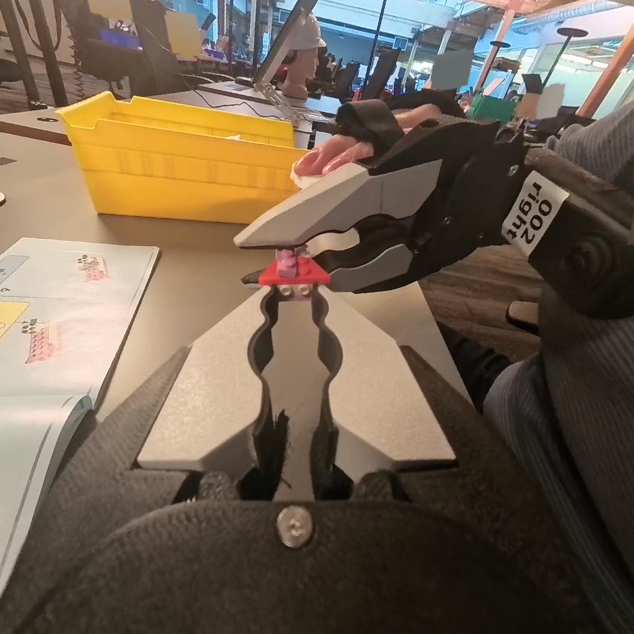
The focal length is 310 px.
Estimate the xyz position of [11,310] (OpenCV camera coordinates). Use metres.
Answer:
(-0.223, -0.005, 0.210)

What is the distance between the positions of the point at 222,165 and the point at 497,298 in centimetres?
192.8

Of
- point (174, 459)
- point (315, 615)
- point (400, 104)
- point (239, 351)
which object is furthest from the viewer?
point (400, 104)

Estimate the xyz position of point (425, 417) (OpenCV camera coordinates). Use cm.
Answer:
(2.6, 2.4, 7.5)

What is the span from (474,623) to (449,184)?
6.59 inches

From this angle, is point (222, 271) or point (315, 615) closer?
point (315, 615)

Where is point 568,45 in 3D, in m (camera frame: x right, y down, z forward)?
(4.083, -4.436, 5.272)

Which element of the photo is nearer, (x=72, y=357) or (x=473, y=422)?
(x=473, y=422)

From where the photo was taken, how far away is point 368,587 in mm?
44

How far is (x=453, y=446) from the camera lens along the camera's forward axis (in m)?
0.069

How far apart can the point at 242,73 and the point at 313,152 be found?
20.010ft

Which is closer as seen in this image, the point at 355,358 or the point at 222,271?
the point at 355,358

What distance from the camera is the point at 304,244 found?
0.484ft

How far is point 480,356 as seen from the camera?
41.8 cm

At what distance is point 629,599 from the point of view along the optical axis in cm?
16.5

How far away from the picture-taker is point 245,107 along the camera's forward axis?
1232 millimetres

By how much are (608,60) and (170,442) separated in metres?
7.744

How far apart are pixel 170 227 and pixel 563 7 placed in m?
7.991

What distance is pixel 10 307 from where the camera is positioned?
0.694ft

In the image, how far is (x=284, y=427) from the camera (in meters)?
0.189

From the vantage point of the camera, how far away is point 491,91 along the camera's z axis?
412.4 cm

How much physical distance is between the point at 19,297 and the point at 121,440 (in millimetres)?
246

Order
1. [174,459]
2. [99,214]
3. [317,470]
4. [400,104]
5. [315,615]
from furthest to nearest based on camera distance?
[99,214], [400,104], [317,470], [174,459], [315,615]
